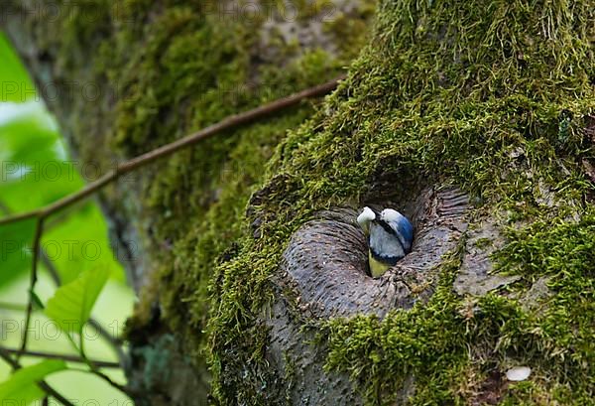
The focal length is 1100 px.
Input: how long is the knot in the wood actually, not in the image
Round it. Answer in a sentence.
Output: I'd put the knot in the wood at 0.11 m.
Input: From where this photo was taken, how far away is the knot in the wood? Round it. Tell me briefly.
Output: About 0.68 m from the camera.
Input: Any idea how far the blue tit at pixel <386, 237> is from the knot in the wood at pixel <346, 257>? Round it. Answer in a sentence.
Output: It comes to 0.03 m.
